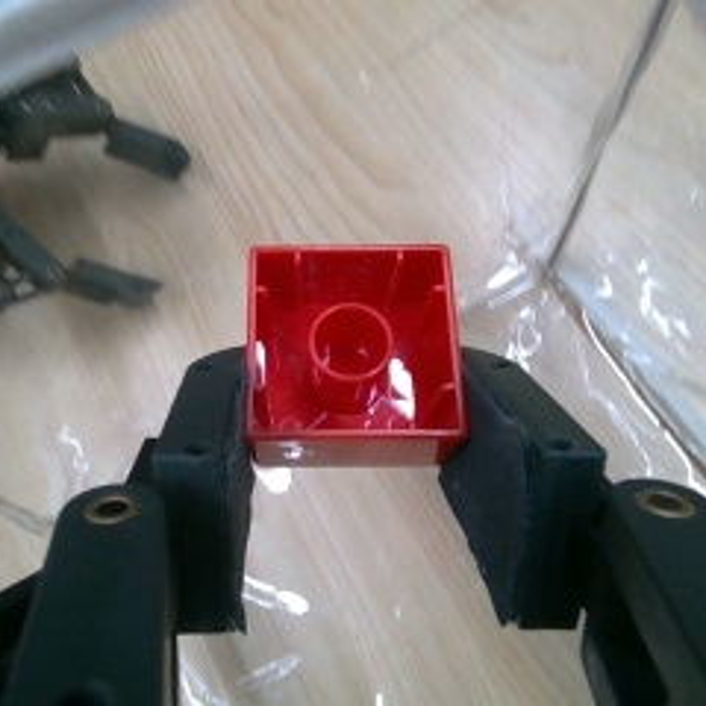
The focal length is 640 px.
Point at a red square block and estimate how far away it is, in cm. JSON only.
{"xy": [351, 330], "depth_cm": 10.1}
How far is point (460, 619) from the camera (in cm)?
23.5
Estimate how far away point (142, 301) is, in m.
0.305
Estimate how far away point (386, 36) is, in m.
0.327
